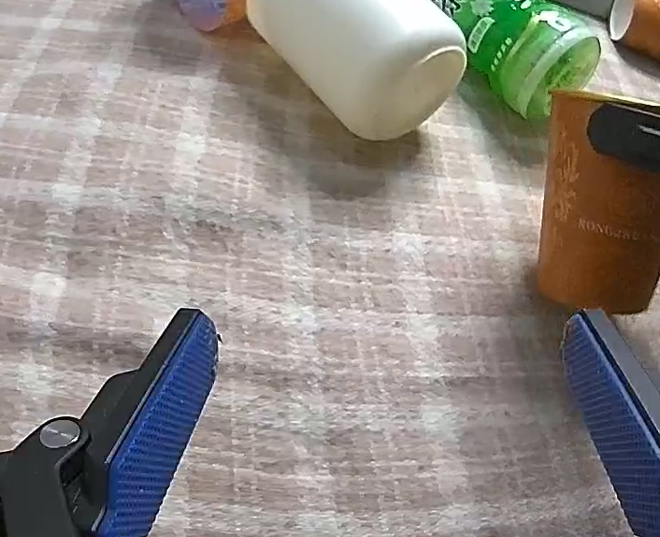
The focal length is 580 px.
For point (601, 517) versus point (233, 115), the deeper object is point (233, 115).
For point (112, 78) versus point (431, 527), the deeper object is point (112, 78).
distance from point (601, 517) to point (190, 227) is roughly 20cm
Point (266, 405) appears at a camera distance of 19cm.
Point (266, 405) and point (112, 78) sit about 17cm from each other.
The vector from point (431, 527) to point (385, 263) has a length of 11cm.
